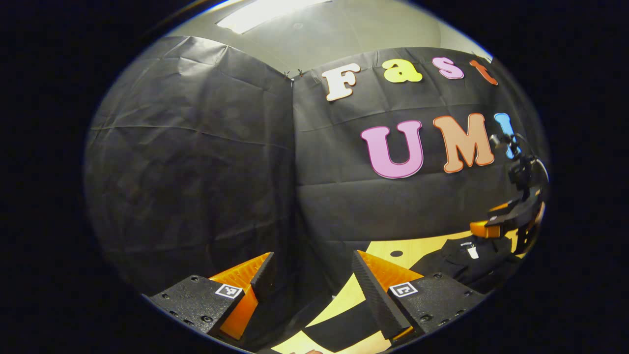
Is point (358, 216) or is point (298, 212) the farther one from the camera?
point (298, 212)
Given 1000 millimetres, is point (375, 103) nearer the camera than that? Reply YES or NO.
YES
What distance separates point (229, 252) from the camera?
433 millimetres
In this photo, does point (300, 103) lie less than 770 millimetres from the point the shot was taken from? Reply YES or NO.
NO
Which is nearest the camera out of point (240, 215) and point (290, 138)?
point (240, 215)
